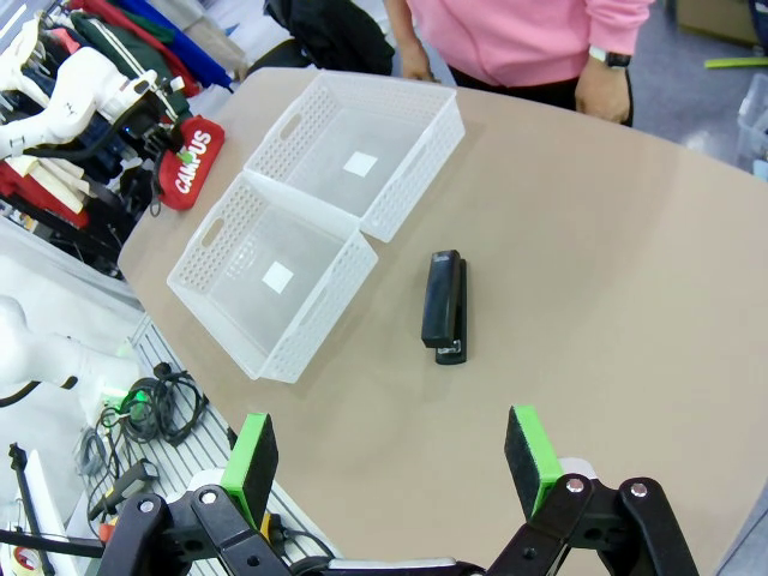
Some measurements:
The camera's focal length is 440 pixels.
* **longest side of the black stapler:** 11.9 centimetres
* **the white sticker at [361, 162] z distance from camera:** 63.2 centimetres
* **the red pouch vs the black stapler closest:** the black stapler
